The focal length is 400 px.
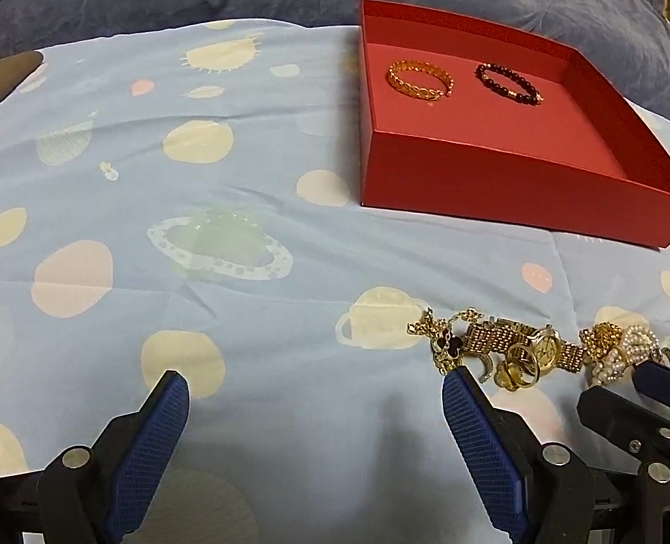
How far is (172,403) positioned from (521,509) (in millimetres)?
92

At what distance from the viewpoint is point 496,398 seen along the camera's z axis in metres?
0.15

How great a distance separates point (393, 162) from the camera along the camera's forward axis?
0.18 metres

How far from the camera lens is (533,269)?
0.654 ft

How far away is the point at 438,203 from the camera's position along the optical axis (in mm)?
206

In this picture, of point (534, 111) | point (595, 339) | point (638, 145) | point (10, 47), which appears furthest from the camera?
point (10, 47)

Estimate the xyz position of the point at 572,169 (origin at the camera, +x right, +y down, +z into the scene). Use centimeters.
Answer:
(12.5, -5.3, 17.8)

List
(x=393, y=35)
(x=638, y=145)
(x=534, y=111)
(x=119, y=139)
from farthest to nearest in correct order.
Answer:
(x=393, y=35) → (x=534, y=111) → (x=638, y=145) → (x=119, y=139)

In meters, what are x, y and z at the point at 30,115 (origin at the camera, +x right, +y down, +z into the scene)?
(-0.253, -0.132, 0.242)

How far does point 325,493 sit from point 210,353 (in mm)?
71

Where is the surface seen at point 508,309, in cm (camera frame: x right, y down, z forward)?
(8.5, 1.8, 18.2)

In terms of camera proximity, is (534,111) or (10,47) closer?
(534,111)

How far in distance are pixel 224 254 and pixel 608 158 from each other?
32.4 cm

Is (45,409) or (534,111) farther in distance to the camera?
(534,111)

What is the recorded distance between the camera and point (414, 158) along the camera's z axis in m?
0.18

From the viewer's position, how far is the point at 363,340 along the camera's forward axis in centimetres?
16.5

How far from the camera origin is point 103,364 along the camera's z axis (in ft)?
0.47

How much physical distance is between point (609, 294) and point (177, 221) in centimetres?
24.7

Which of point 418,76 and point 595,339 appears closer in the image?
point 595,339

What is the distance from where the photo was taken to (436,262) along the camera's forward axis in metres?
0.19

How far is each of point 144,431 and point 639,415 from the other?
6.42 inches

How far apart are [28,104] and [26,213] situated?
0.16 meters

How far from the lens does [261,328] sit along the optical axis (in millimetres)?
163
